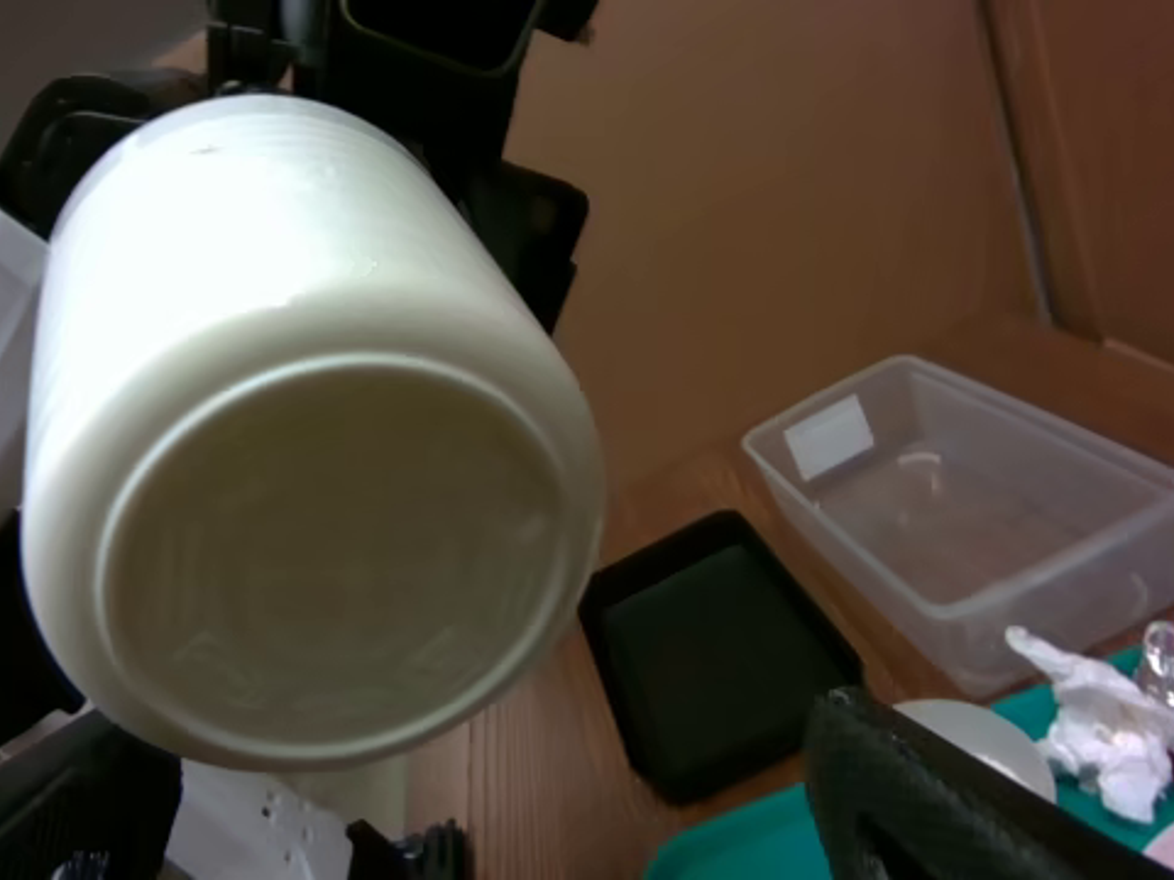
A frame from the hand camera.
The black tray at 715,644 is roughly 194 millimetres across.
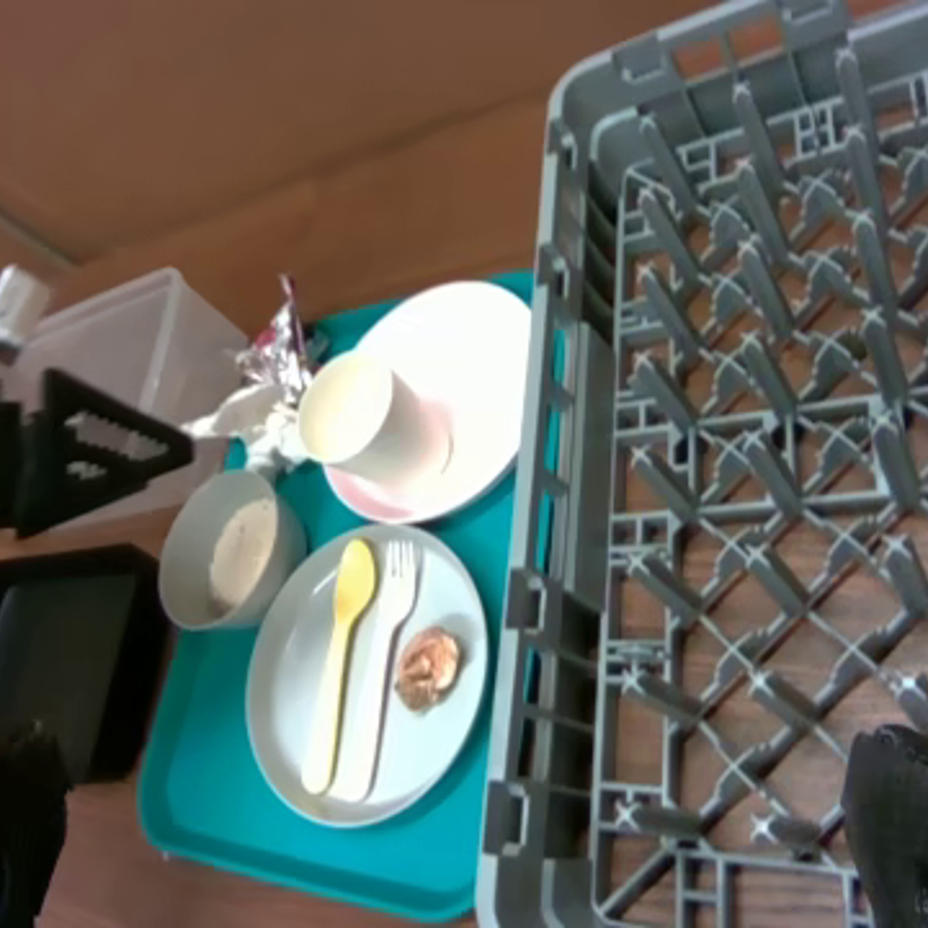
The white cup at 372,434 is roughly 64 millimetres across.
